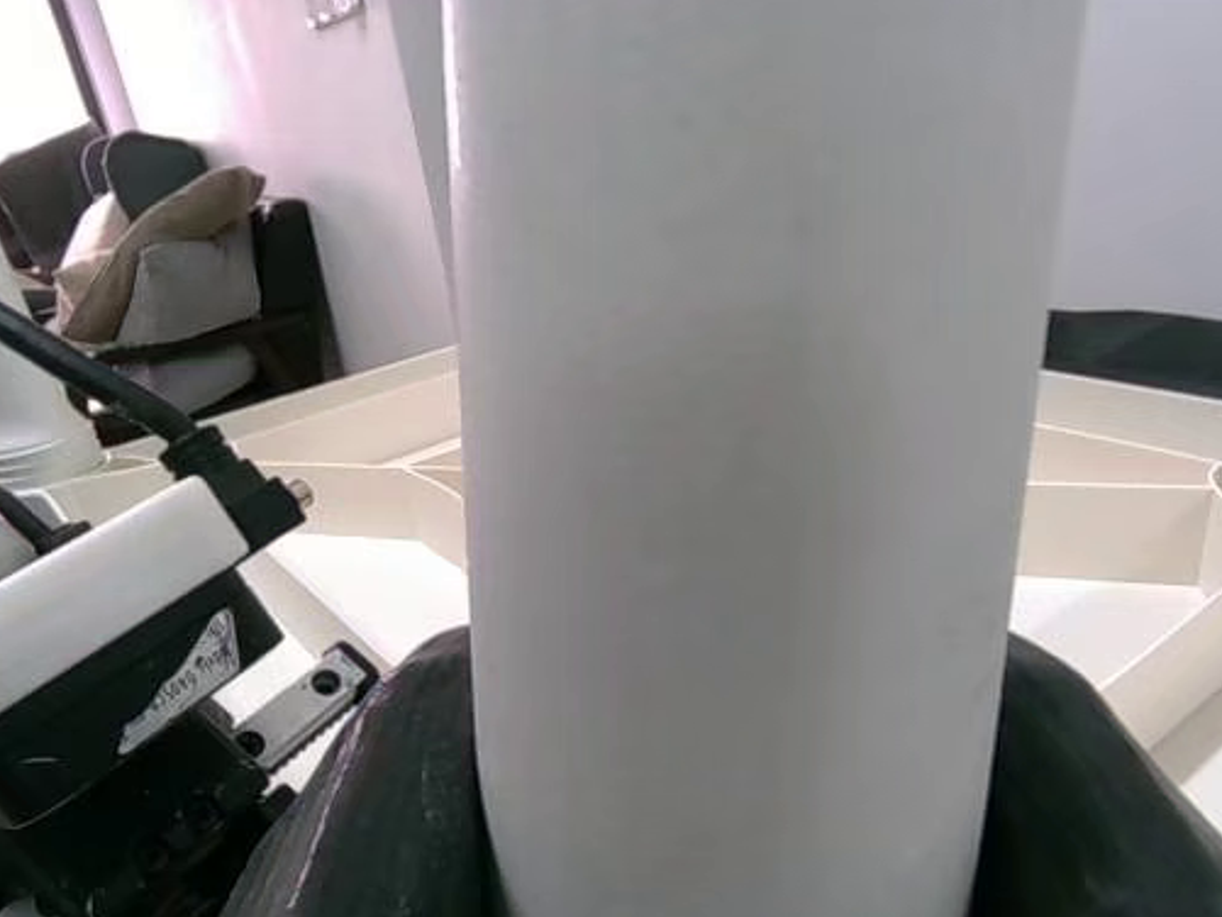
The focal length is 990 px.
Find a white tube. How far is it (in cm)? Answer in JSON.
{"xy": [754, 215], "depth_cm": 5.0}
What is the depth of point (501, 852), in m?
0.06
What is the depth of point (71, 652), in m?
0.13
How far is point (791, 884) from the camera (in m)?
0.06
